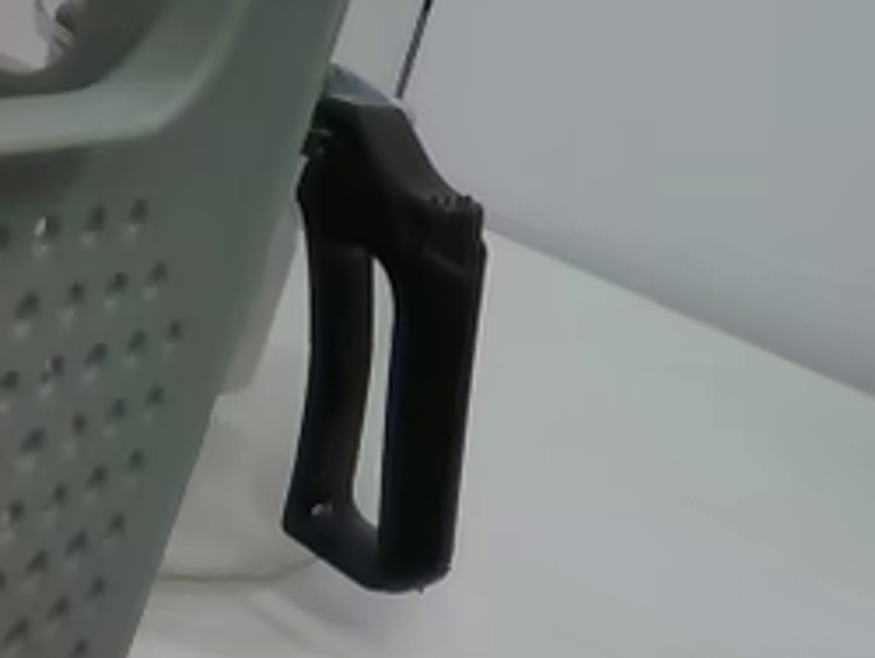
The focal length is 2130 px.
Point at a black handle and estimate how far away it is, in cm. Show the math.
Location: (383, 208)
Edges: (376, 589), (397, 107)
Size in the image = √((397 − 376)² + (589 − 107)²) = 482 px
True size ≈ 11.0 cm
Depth = focal length × true size / size in the image = 2130 × 11.0 / 482 = 48.6 cm
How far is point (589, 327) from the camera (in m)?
0.832
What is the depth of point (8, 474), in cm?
26.5
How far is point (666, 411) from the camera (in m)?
0.756
